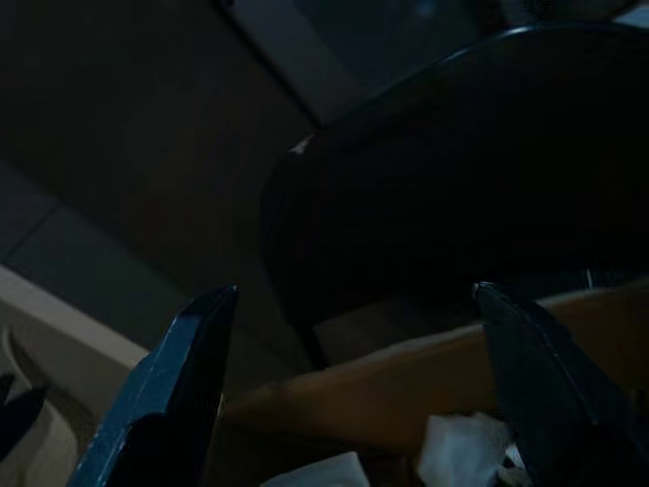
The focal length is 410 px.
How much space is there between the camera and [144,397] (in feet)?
0.227

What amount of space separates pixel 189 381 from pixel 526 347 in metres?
0.067

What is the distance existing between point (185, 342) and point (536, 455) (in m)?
0.071

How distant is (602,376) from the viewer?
72mm

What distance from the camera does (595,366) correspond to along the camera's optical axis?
0.242ft

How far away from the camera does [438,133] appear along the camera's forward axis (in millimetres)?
347

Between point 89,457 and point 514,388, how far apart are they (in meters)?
0.081

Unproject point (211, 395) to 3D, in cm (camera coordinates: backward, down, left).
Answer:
(-8.5, 3.3, 2.4)

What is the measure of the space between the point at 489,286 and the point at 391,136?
0.280 meters

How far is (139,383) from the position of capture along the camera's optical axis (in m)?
0.072

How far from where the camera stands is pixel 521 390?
0.085m

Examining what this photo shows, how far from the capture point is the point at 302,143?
409 millimetres

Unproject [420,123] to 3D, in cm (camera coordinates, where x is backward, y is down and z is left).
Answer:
(-35.0, -9.8, -8.1)

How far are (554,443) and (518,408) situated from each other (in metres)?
0.012

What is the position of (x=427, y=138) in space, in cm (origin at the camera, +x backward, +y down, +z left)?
(-35.2, -8.6, -8.8)

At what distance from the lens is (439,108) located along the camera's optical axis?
1.109 feet

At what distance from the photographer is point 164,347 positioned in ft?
0.261

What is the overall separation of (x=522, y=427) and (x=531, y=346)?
1.7 cm
